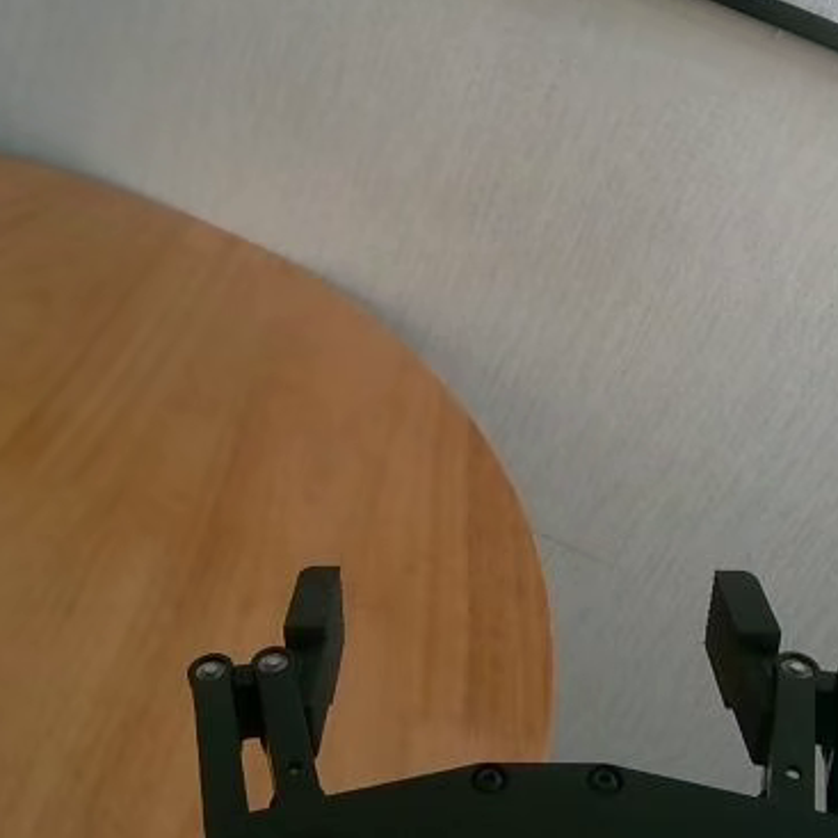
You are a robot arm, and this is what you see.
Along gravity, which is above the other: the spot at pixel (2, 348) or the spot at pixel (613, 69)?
The spot at pixel (613, 69)

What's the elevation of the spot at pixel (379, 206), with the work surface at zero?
Approximately 58 mm

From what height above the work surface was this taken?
Approximately 252 mm

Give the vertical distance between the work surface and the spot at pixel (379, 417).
Approximately 0 mm

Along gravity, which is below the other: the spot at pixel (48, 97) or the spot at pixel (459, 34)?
The spot at pixel (48, 97)

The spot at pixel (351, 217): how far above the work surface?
Approximately 43 mm

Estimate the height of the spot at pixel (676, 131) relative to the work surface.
Approximately 167 mm

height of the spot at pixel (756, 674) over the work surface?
Approximately 160 mm

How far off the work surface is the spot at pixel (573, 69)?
Approximately 177 mm

